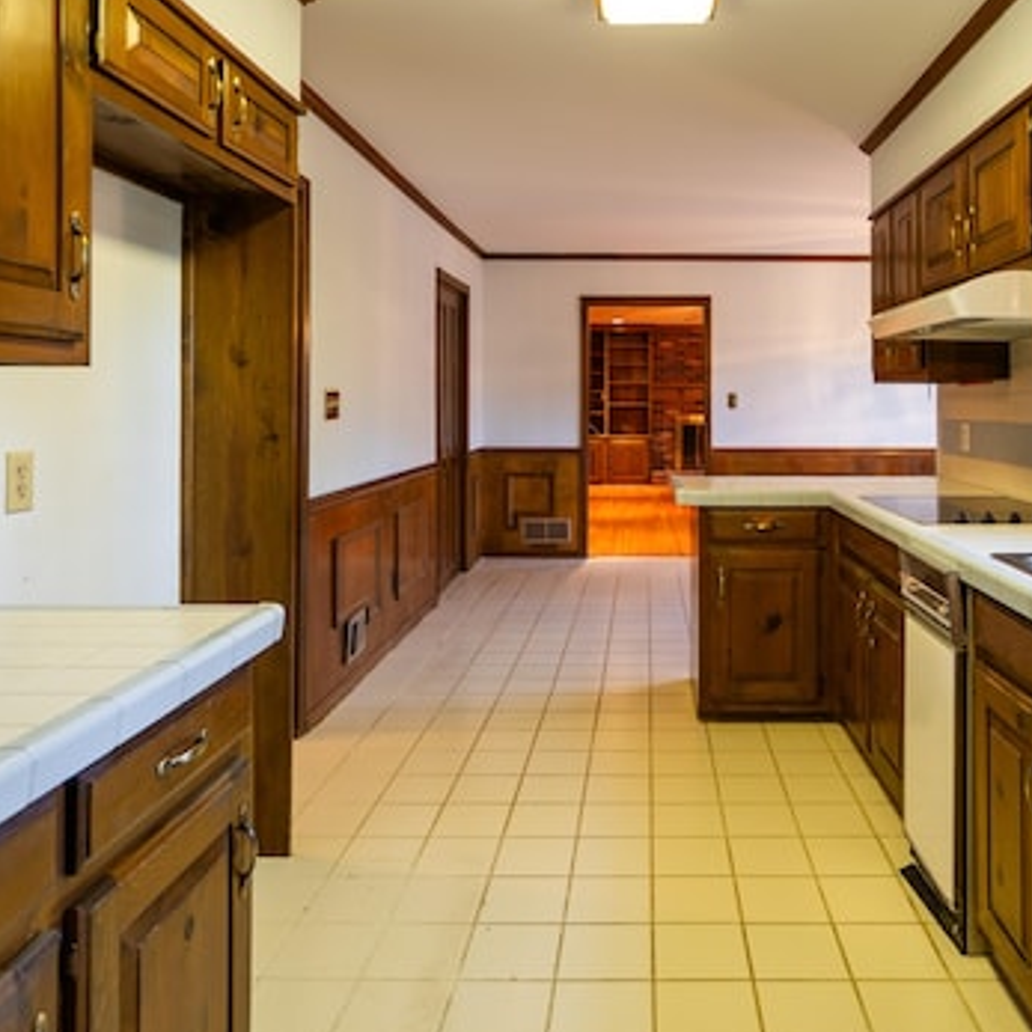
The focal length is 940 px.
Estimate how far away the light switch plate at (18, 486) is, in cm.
188.0
